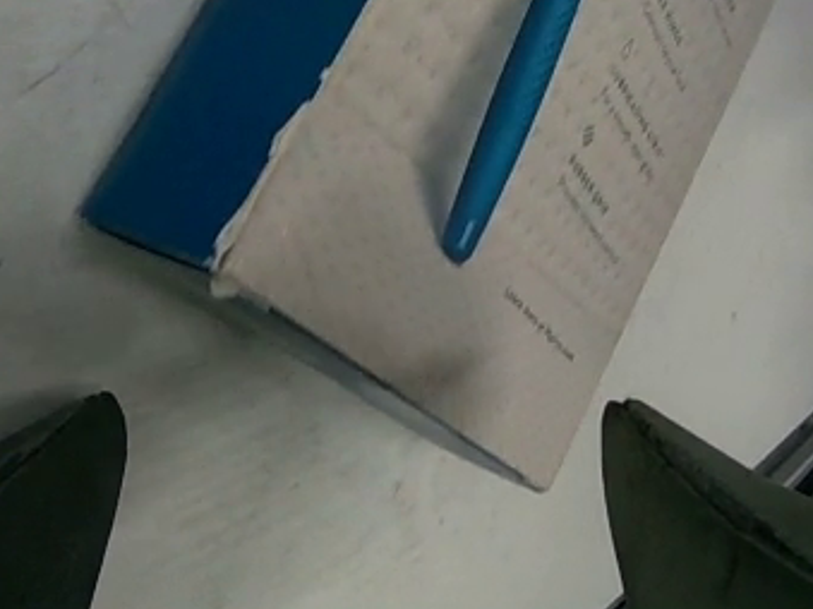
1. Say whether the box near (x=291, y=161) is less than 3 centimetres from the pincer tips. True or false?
False
